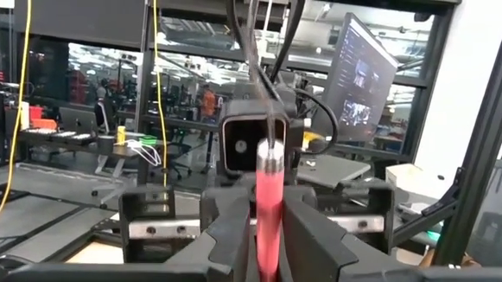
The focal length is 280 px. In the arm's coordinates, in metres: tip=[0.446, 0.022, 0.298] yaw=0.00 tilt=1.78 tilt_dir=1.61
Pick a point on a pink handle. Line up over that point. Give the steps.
Pink handle: pixel (268, 252)
Spot straight below the gripper: (259, 234)
Error right in the image ≈ 0.004 m
Error up in the image ≈ -0.002 m
Image right, in the arm's axes = (cos(yaw), sin(yaw)) = (cos(0.00), sin(0.00)) = (1.000, 0.000)
Image up, in the arm's axes = (-sin(yaw), cos(yaw)) = (0.000, 1.000)
Move = error right * image right + error up * image up = 0.004 * (1.000, 0.000) + (-0.002) * (0.000, 1.000) = (0.004, -0.002) m
Goal = tip + move = (0.446, 0.022) + (0.004, -0.002) = (0.450, 0.020) m
Length of the move = sqrt(0.004^2 + (-0.002)^2) = 0.004 m
Lined up before the move (within 0.02 m)? 0.004 < 0.02, so yes
